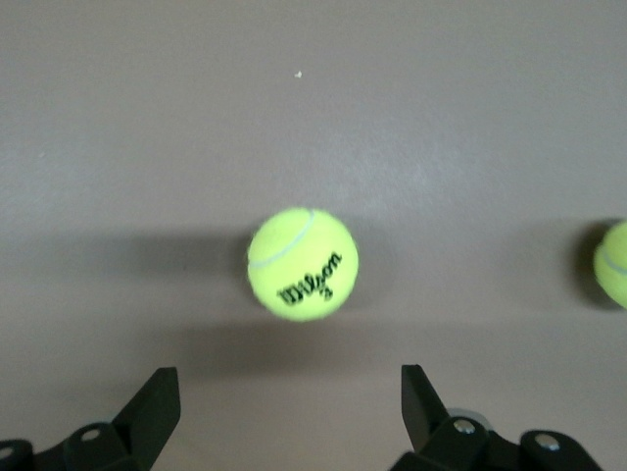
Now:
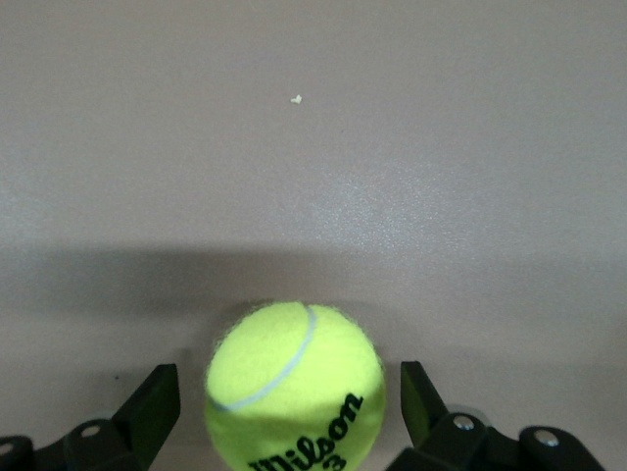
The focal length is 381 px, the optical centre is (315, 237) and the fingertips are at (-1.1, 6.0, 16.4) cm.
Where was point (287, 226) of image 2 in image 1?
[294, 163]
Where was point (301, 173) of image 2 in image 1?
[302, 127]
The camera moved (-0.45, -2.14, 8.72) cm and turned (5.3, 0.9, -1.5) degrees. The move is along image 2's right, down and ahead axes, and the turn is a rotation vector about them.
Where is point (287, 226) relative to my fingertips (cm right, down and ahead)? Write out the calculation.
In image 1: (294, 163)
Lens distortion: small
Corrected for the turn = (294, 163) rotated by (-5.3, -0.9, 1.5) degrees = (290, 198)
Parallax in y = 198 − 226 = -28 px
Pixels from centre = 198 − 237 = -39 px
Depth = (focal length × move down − pixels from centre × move ahead) ÷ parallax = (381 × (-2.14) − (-39) × 8.72) ÷ (-28) = (-815.34 − (-340.08)) ÷ (-28) = -475.26 ÷ (-28) = 17.0 cm
Right of the camera = (x − centre x) × depth ÷ focal length = (287 − 315) × 17.0 ÷ 381 = -1.2 cm
Down from the camera = (y − centre y) × depth ÷ focal length = (226 − 237) × 17.0 ÷ 381 = -0.5 cm
From the fingertips = (right, down, depth) − fingertips = (-1.2, -0.5, 17.0) − (-1.1, 6.0, 16.4) = (-0.1, -6.5, 0.6) cm
Between the fingers? no
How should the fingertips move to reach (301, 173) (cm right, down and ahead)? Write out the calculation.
In image 1: (302, 127)
Lens distortion: small
Corrected for the turn = (302, 127) rotated by (-5.3, -0.9, 1.5) degrees = (299, 164)
Parallax in y = 164 − 173 = -9 px, too small to triangulate
Depth ≈ 17.8 cm
Right of the camera = (x − centre x) × depth ÷ focal length = (301 − 315) × 17.8 ÷ 381 = -0.7 cm
Down from the camera = (y − centre y) × depth ÷ focal length = (173 − 237) × 17.8 ÷ 381 = -3.0 cm
From the fingertips = (right, down, depth) − fingertips = (-0.7, -3.0, 17.8) − (-1.1, 6.0, 16.4) = (0.4, -9.0, 1.4) cm
Between the fingers? no
